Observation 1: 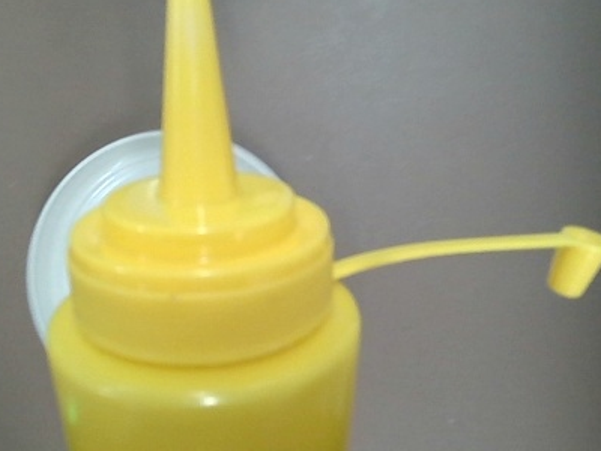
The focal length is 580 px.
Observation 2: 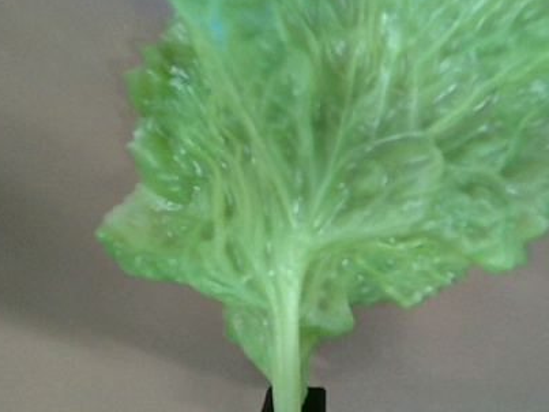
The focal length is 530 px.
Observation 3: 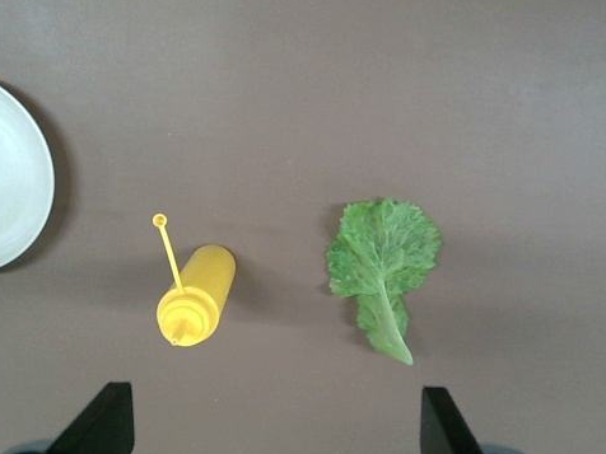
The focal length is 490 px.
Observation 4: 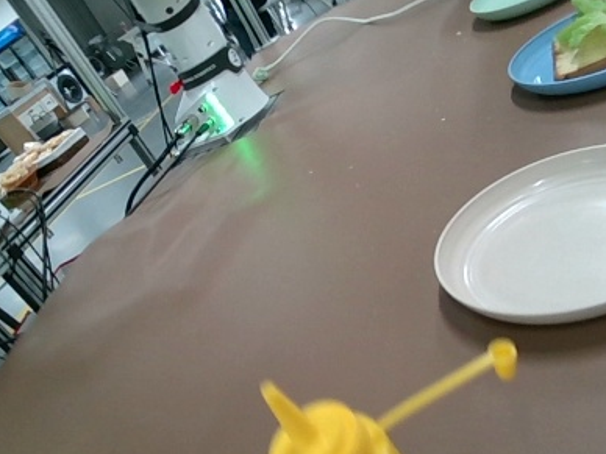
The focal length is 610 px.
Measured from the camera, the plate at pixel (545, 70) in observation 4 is 0.721 m away.
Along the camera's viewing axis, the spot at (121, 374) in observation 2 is 0.187 m out.
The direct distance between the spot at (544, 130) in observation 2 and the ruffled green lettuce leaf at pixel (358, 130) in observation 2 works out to 0.042 m.
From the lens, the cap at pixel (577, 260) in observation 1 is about 0.416 m away.
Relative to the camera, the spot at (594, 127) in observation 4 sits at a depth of 0.589 m.
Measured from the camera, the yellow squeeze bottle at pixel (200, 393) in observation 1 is 0.070 m away.
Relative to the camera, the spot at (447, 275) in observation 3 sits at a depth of 0.530 m.
